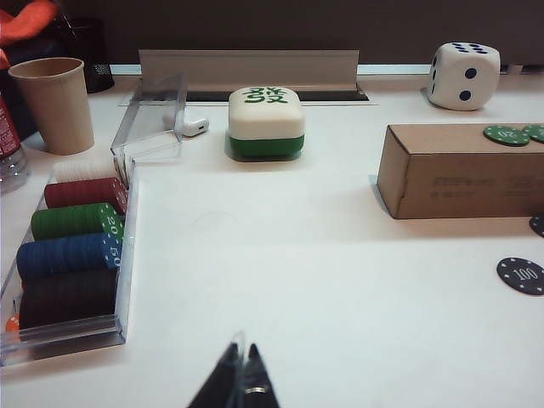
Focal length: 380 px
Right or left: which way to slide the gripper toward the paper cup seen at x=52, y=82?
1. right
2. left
2.
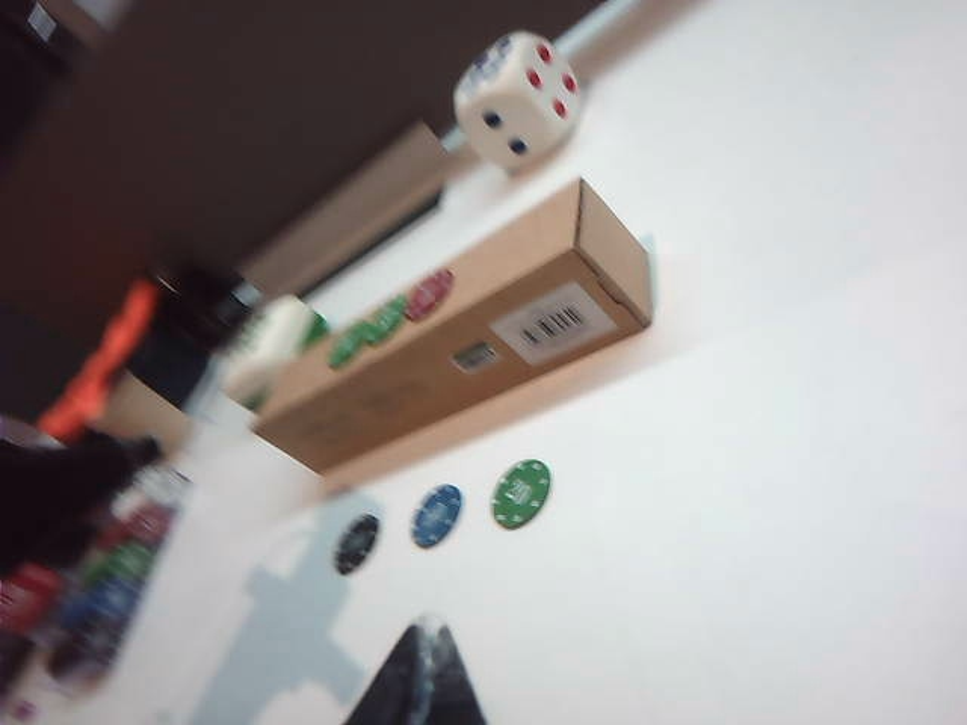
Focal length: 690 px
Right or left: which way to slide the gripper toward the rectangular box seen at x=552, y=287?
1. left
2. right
2.
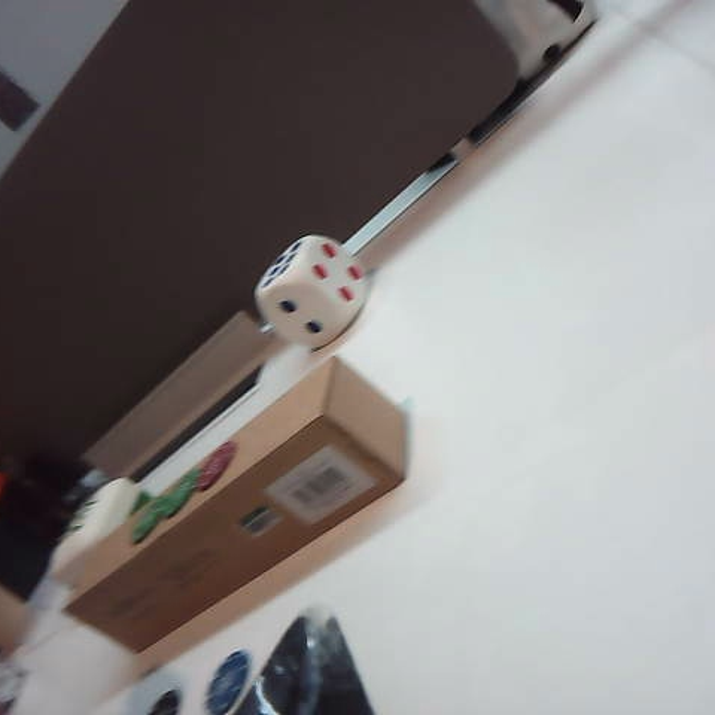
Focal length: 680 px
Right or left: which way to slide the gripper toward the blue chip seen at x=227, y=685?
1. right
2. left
2.
